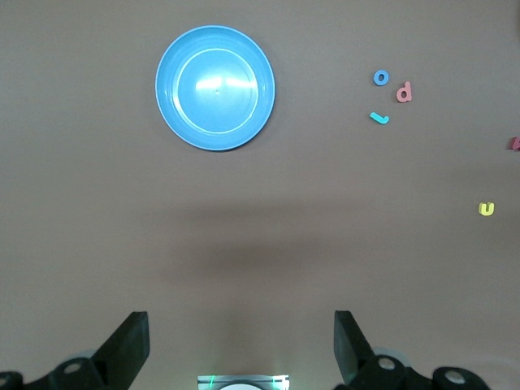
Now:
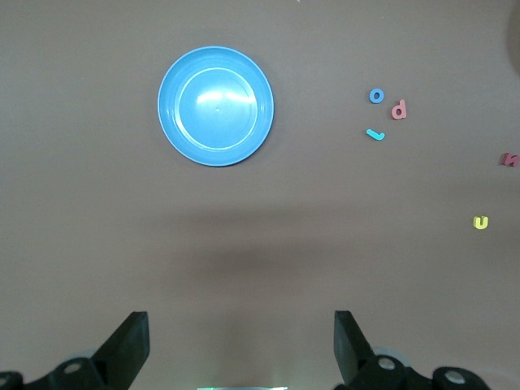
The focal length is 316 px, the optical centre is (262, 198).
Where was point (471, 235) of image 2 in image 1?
[477, 222]
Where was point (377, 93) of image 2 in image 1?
[381, 75]
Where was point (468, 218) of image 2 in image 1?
[474, 204]
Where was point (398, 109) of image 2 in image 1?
[403, 91]
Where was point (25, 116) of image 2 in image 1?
[19, 99]
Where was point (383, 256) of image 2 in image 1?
[386, 243]
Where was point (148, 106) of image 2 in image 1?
[145, 89]
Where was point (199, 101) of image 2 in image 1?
[198, 84]
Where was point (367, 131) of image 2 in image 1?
[371, 114]
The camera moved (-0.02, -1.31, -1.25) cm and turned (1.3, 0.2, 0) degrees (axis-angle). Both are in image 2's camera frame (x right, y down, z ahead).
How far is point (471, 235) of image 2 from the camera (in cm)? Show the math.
In image 1: (477, 222)
Lens distortion: small
With the camera's turn undone = (477, 222) rotated by (-1.3, -0.2, 0) degrees = (476, 229)
Parallax in y = 229 − 235 = -6 px, too small to triangulate
Estimated depth ≈ 60.8 cm
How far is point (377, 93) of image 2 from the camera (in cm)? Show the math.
In image 1: (381, 75)
Lens distortion: small
With the camera's turn undone = (381, 75) rotated by (-1.3, -0.2, 0) degrees = (379, 83)
Parallax in y = 83 − 93 = -10 px
Pixels from centre = 83 − 198 = -115 px
Depth = (focal length × move down − pixels from centre × move ahead) / parallax = (316 × (-1.31) − (-115) × (-1.25)) / (-10) = (-413.96 − 143.75) / (-10) = -557.71 / (-10) = 55.8 cm
